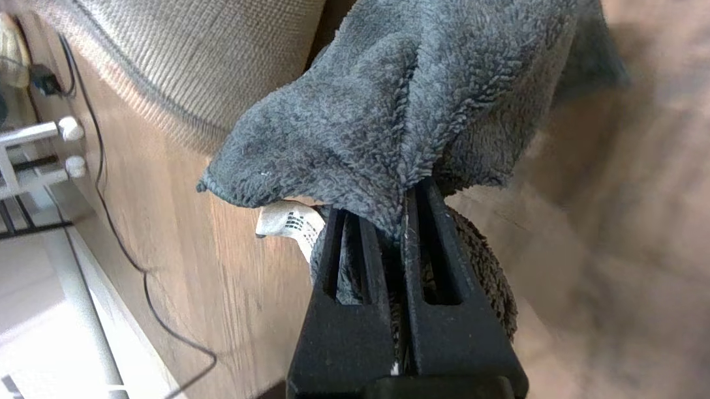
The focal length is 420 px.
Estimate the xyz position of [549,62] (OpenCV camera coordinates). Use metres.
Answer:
(0.059, -0.042, 0.128)

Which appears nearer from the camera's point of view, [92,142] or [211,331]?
[211,331]

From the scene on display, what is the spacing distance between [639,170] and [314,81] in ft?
0.482

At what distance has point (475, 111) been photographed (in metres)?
0.114

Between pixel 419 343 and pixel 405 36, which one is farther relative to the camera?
pixel 405 36

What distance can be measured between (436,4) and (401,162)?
0.045 meters

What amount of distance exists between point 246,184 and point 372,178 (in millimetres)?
36

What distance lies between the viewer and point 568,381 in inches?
9.38

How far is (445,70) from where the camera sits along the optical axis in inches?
4.34

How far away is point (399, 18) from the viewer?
0.120 metres

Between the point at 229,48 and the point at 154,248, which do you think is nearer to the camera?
the point at 229,48

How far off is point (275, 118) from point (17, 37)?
1362 mm

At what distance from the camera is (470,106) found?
0.113 m

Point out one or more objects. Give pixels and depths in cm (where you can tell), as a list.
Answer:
- cloth [426,82]: 11.2 cm
- floor cable [113,225]

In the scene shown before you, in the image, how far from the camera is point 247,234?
0.497 metres

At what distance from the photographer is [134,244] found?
100.1cm

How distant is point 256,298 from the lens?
0.544m

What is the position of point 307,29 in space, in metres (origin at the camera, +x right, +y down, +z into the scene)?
(-0.029, -0.103, 0.252)
